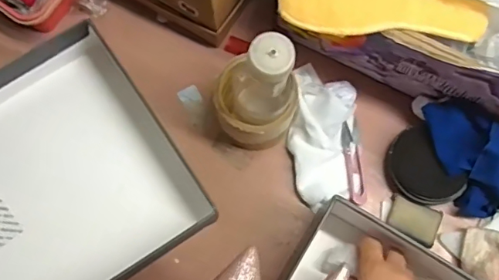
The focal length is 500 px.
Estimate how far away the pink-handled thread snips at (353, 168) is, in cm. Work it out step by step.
Edges: (346, 121), (358, 205)
Physical size ≈ 10.1 cm
Size in the image = √((358 - 346)² + (205 - 121)²) = 85 px
Depth = focal length × physical size / size in the image = 500 × 10.1 / 85 = 59.4 cm
